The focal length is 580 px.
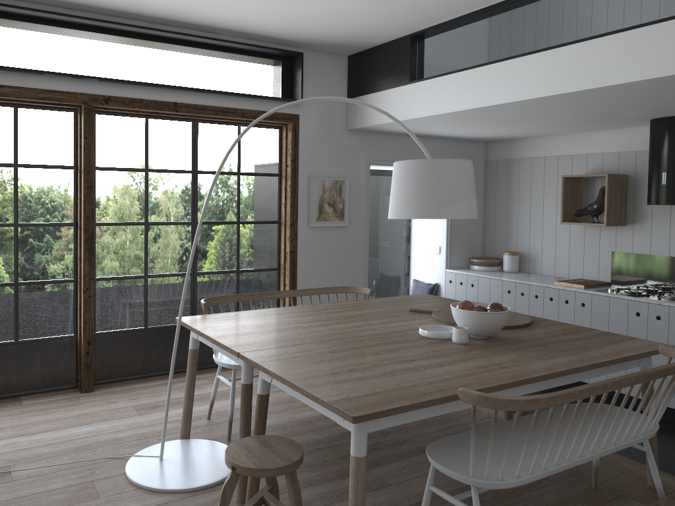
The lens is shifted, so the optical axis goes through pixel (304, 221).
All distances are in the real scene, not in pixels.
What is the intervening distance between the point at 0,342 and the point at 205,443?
1.83 metres

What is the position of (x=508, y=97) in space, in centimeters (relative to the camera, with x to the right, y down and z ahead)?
(137, -84, 391)

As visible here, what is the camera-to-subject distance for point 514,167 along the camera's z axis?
6.18 meters

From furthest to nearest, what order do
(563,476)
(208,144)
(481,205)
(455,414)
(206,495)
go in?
(481,205) > (208,144) > (455,414) > (563,476) > (206,495)

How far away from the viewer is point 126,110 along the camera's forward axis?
4.55 m

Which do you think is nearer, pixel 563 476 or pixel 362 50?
pixel 563 476

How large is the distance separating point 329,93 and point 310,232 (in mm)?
1306

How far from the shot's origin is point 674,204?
14.5 feet

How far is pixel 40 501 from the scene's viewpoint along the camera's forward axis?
9.30 feet

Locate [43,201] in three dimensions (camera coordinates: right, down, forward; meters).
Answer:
(-1.94, -0.15, 4.34)

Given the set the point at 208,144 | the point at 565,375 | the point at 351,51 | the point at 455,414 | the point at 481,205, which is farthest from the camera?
the point at 481,205

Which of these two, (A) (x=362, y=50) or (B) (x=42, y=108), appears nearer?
(B) (x=42, y=108)

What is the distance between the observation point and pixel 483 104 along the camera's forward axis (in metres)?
4.10

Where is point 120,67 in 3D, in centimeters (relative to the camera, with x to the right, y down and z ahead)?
(-144, -121, 456)

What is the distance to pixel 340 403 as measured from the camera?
210 centimetres

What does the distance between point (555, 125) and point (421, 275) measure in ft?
7.51

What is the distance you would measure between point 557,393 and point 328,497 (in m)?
1.37

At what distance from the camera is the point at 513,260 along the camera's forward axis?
6.00m

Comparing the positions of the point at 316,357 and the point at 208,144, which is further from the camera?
the point at 208,144

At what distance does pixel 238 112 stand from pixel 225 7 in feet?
3.28

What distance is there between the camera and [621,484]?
10.1 feet

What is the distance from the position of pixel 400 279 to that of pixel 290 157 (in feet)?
7.55

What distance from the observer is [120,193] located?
15.2 ft
